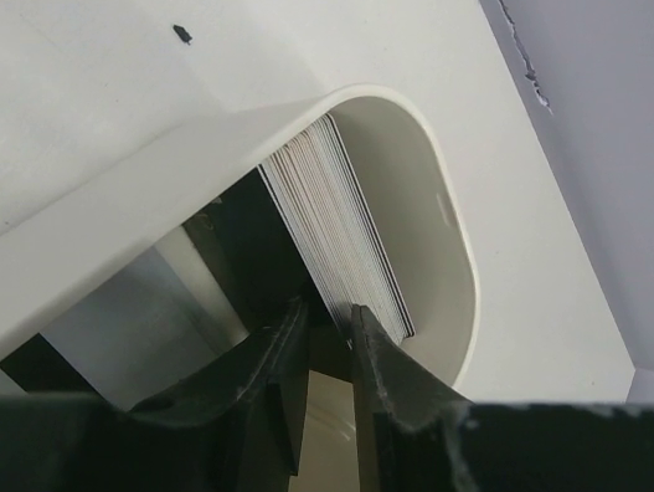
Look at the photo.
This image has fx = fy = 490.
Q1. Estimate the distance from the camera to the surface at (237,208). Report lengths in centimeters.
A1. 15.3

Q2. Tell me the distance from the viewpoint to the surface at (313,159). Report lengths in centimeters.
A2. 13.7

Q3. Estimate the distance that separates the surface at (133,214) and the surface at (611,18). Report lengths in centimeters.
A3. 28.5

Q4. Is the surface at (35,106) located more distant from the camera compared to the surface at (551,201)? (yes/no)
A4. No.

Q5. The surface at (35,106) to the surface at (551,201), how far? Report lengths in centimeters.
A5. 35.1

